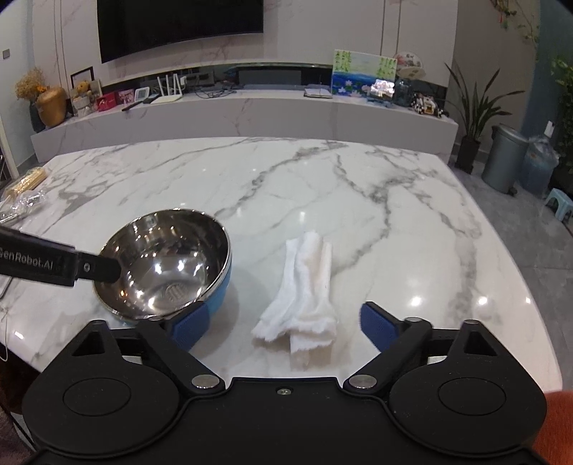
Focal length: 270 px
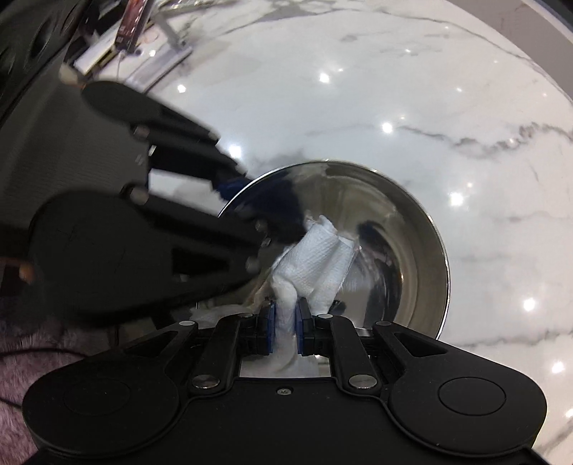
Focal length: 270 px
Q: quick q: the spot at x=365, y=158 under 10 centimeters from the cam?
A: no
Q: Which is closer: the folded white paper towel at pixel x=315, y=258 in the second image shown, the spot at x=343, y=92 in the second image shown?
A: folded white paper towel at pixel x=315, y=258 in the second image shown
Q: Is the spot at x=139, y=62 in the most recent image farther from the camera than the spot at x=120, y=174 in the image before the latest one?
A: no
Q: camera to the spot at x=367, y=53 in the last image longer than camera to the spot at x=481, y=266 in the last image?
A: yes
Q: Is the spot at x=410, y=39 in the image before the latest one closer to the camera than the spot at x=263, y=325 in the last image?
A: no
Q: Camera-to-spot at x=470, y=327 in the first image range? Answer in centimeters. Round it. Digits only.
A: 8
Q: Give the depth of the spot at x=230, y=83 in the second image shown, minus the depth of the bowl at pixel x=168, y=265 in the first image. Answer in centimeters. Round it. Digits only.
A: 6
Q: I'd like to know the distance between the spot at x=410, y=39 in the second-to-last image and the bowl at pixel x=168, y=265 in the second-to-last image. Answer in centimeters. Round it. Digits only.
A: 176
